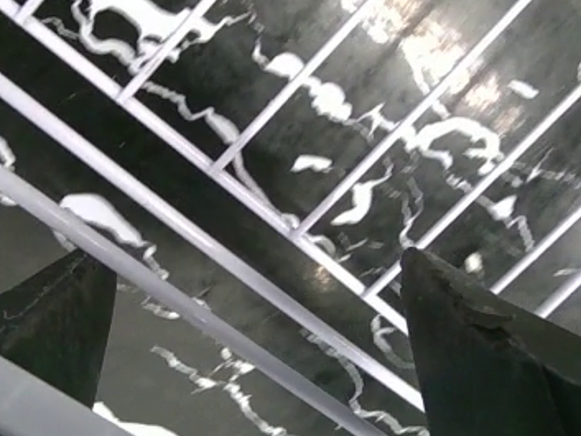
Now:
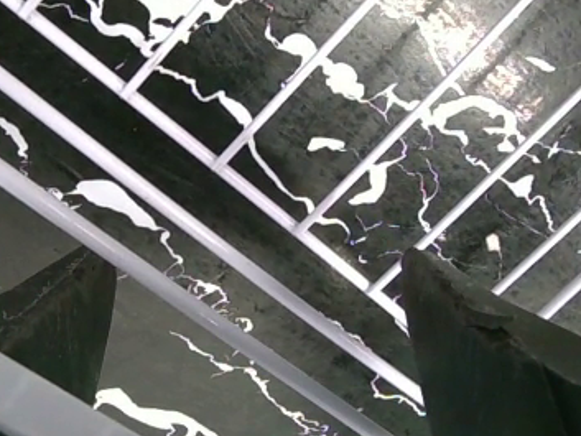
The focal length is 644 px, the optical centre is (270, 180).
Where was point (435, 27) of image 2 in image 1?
[420, 51]
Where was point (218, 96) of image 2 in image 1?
[206, 113]
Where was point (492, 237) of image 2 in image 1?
[474, 257]
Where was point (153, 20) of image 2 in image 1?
[144, 37]
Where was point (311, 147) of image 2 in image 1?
[297, 166]
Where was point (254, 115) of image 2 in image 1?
[241, 132]
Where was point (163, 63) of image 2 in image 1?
[152, 78]
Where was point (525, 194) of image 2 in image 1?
[506, 216]
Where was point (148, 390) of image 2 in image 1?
[129, 405]
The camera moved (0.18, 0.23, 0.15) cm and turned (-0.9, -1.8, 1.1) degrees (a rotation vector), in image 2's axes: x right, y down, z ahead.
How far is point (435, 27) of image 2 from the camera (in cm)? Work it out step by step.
Same point in image 1: (420, 51)
Lens distortion: small
Corrected for the turn = (420, 51) rotated by (0.9, 1.8, -1.1) degrees = (439, 36)
Disparity in y = 36 − 27 = 9 px, too small to triangulate
Depth by eye ≈ 18.4 cm
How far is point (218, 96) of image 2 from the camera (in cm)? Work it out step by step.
Same point in image 1: (206, 113)
Lens distortion: small
Corrected for the turn = (206, 113) rotated by (0.9, 1.8, -1.1) degrees = (225, 104)
Disparity in y = 104 − 96 = 8 px, too small to triangulate
Depth by eye ≈ 18.2 cm
